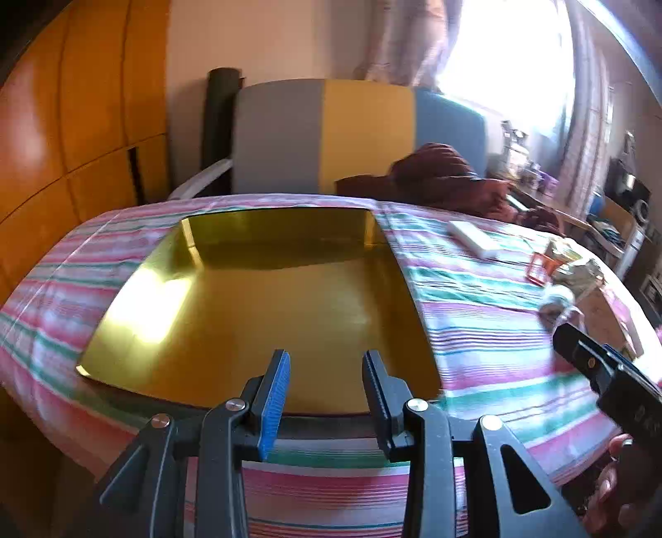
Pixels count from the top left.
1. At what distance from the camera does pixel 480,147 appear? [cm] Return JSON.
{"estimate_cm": 84.5}
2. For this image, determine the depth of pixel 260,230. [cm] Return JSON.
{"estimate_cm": 31.7}
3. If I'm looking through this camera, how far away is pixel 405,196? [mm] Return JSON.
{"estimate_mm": 527}
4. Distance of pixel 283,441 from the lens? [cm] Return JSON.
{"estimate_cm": 14.4}
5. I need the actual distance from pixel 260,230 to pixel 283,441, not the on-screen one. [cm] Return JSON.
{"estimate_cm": 25.3}
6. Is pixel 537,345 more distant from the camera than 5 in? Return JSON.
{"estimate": true}
